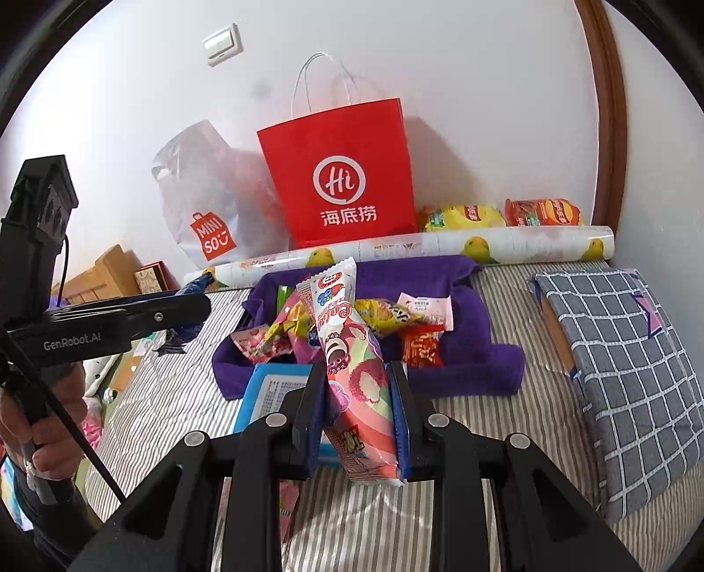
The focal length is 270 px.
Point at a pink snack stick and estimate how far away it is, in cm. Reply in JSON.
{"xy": [360, 416], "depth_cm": 9.1}
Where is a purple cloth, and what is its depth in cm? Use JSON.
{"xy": [478, 366], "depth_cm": 24.0}
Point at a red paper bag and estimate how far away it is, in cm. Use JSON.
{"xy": [338, 165], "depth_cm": 37.9}
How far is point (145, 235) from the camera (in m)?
0.664
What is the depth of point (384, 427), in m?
0.089
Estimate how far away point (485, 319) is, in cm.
28.6
